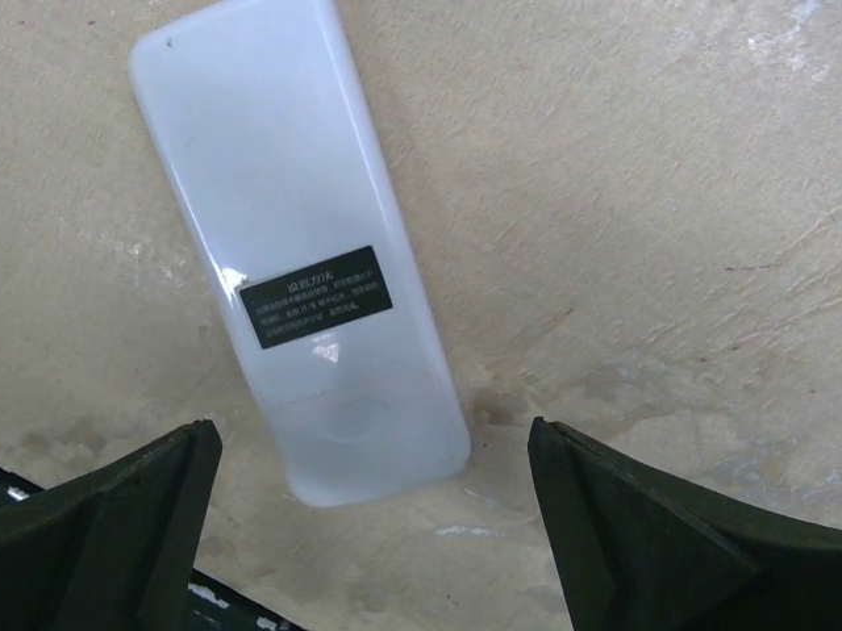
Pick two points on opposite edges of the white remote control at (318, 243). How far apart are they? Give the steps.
Physical size ≈ 5.1 cm
Opposite edges: (210, 278), (398, 218)
Size in the image = sqrt((398 - 210)^2 + (278 - 218)^2) = 197 px
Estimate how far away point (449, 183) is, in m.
0.153
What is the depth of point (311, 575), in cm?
18.9
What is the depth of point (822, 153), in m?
0.143
